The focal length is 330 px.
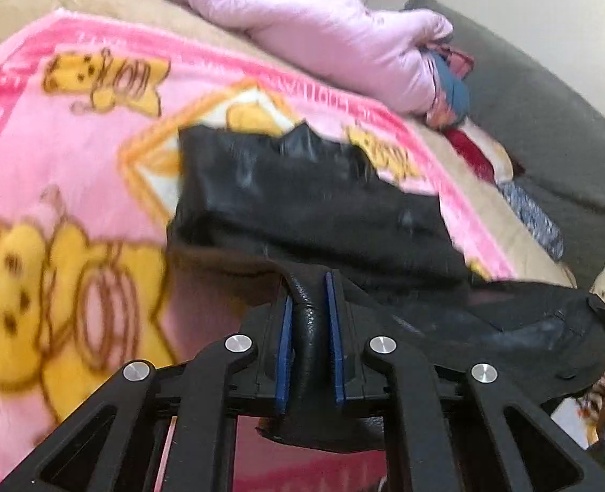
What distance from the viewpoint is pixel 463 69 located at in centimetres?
146.2

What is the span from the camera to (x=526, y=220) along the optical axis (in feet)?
3.543

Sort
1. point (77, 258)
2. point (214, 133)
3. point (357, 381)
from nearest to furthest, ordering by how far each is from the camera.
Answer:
point (357, 381) → point (77, 258) → point (214, 133)

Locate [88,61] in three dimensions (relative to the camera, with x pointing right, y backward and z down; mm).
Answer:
(-341, -374, -274)

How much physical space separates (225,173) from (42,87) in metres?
0.311

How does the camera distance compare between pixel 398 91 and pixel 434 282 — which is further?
pixel 398 91

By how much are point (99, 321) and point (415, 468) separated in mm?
244

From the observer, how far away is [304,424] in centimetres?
8.6

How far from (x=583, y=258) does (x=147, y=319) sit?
1.507 metres

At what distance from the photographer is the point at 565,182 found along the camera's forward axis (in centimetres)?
108.4

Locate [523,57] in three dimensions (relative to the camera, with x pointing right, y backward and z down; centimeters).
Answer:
(121.8, -127.7, -98.5)

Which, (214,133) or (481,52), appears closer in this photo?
(214,133)

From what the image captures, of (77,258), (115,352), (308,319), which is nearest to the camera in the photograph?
(308,319)

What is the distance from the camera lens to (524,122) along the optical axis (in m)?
1.245

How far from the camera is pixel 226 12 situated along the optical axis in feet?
2.724

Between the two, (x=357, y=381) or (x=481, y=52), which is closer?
(x=357, y=381)

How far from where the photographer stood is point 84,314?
0.210 m

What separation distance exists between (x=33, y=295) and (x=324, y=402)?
23.4 cm

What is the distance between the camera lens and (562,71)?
1.171 metres

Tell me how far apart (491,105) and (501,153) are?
0.349 metres

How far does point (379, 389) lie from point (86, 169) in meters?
0.349

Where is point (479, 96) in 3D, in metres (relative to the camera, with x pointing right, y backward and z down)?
(0.945, -1.433, -0.766)

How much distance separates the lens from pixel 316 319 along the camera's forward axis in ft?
0.322
